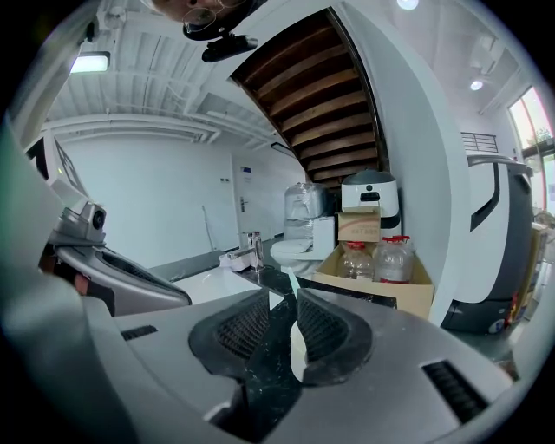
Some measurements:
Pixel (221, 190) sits 2.5 metres from the camera.
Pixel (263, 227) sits 3.4 metres from the camera.
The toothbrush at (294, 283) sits 0.2 metres from the camera.
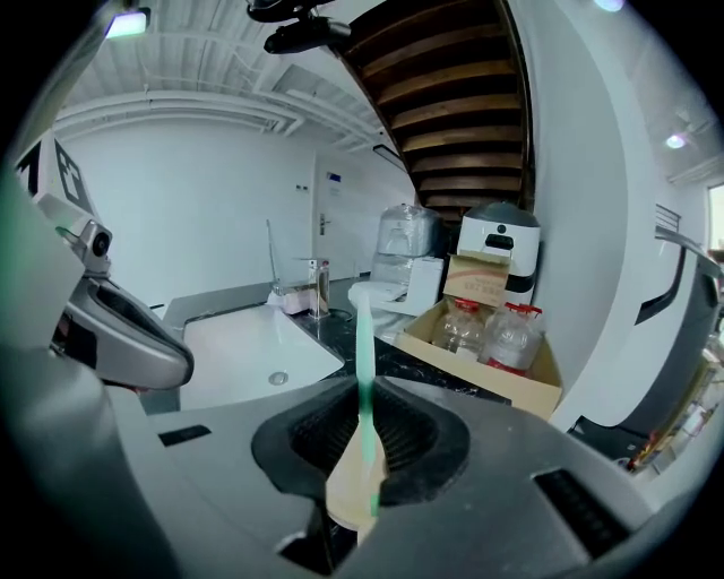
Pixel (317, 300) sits 0.5 metres from the camera.
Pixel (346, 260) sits 3.3 metres from the camera.
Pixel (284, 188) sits 2.1 metres from the camera.
